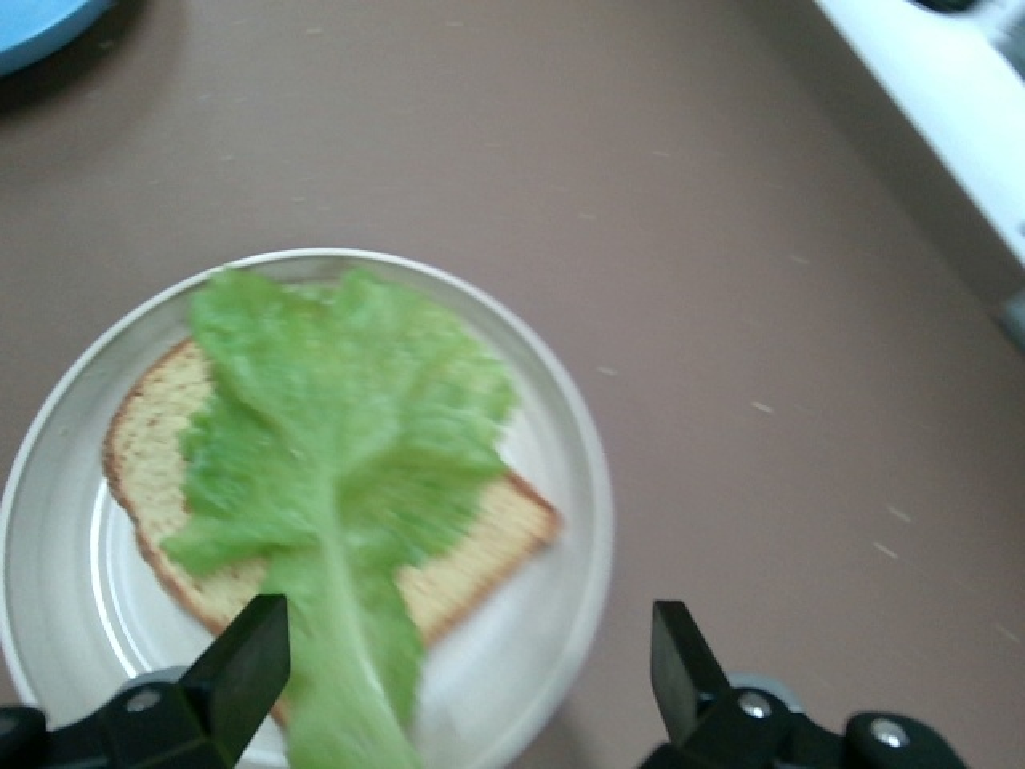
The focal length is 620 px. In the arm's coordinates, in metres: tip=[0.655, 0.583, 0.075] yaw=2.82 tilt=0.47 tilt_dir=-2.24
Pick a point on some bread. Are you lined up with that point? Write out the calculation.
Bread: at (144, 465)
Where the gripper would land: (458, 609)
Offset right in the picture ≈ -0.108 m
Offset up in the picture ≈ 0.047 m
Picture right, in the arm's axes = (cos(yaw), sin(yaw)) = (cos(2.82), sin(2.82)) = (-0.949, 0.316)
Picture up, in the arm's axes = (-sin(yaw), cos(yaw)) = (-0.316, -0.949)
Move = offset right × picture right + offset up × picture up = -0.108 × (-0.949, 0.316) + 0.047 × (-0.316, -0.949) = (0.088, -0.079) m
New position = tip + move = (0.655, 0.583) + (0.088, -0.079) = (0.743, 0.504) m
Length of the move = √(0.088² + (-0.079)²) = 0.118 m
Lined up (within 0.02 m)? 0.118 ≥ 0.02, so no
